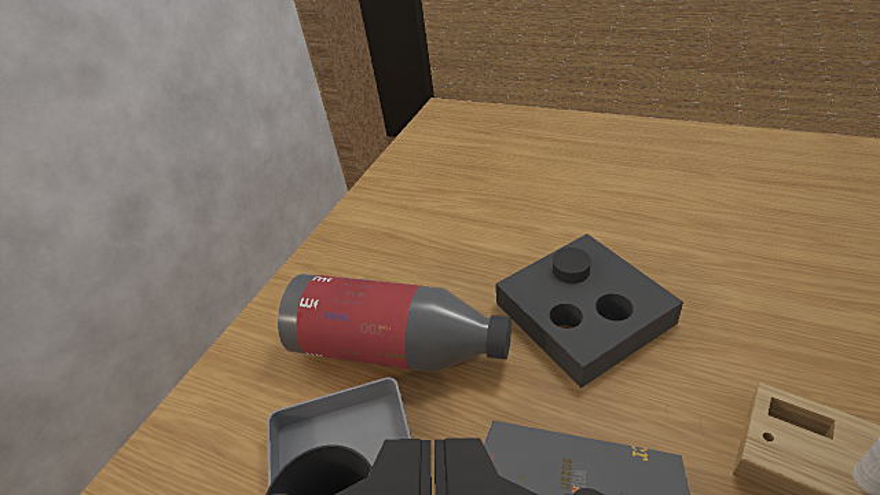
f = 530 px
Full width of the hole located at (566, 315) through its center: 0.024 m
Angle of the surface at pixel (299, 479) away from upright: 2 deg
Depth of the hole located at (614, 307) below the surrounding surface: 0.024 m
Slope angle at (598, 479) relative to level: 28 deg
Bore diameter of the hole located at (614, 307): 0.027 m
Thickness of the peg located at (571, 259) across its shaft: 0.029 m
